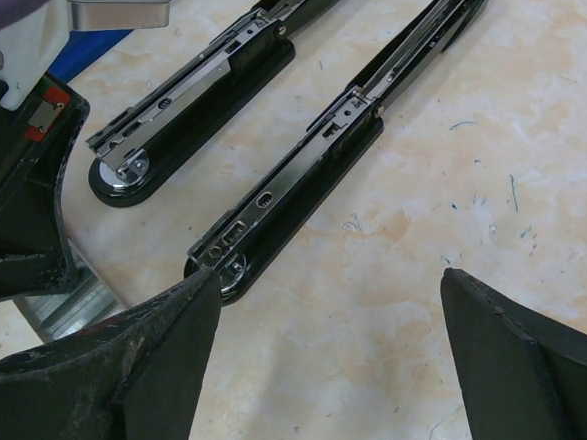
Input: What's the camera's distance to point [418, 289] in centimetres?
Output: 23.4
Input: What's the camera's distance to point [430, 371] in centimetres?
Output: 21.8
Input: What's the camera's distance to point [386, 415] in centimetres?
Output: 21.3
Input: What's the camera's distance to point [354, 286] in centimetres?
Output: 23.8
